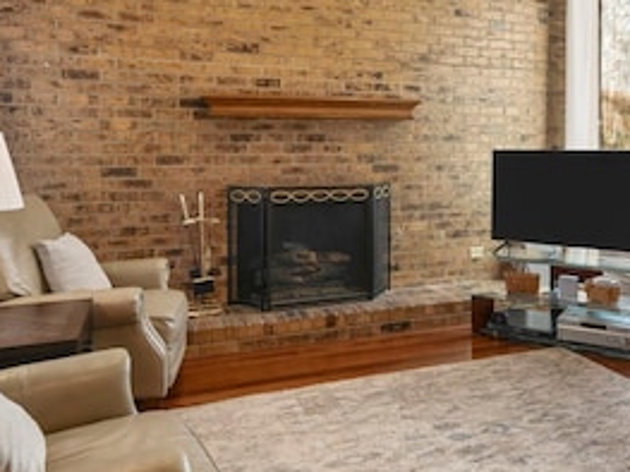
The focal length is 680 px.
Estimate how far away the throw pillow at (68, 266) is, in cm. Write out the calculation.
Endpoints: (34, 245), (111, 288)
Real size ≈ 42.9 cm
Size in the image = √((111 − 34)² + (288 − 245)²) = 88 px
Distance = focal length × real size / size in the image = 680 × 42.9 / 88 = 331.5 cm
